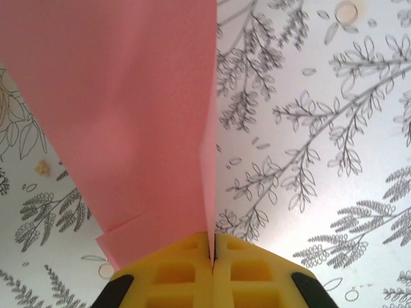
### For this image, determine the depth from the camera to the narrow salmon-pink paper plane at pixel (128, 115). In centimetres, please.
11 cm

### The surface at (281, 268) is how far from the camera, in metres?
0.07 m

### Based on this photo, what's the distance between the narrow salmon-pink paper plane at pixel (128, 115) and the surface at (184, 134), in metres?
0.03 m

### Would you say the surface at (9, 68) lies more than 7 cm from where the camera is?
yep

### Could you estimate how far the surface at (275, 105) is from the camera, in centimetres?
11 cm

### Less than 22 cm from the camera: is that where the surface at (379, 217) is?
yep

